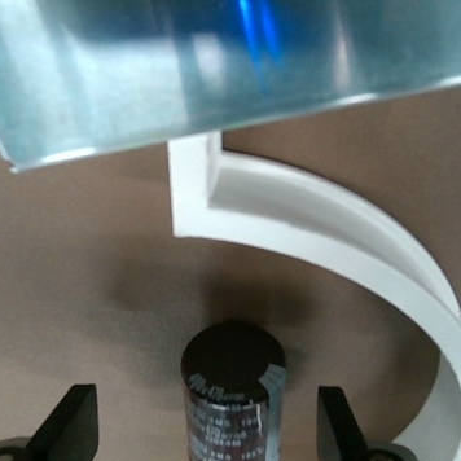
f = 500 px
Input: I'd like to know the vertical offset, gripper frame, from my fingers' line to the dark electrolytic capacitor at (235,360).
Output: Up by 2.8 cm
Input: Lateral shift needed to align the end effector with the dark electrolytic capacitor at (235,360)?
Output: Right by 1.0 cm
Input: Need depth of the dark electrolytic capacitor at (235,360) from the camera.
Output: Approximately 14.2 cm
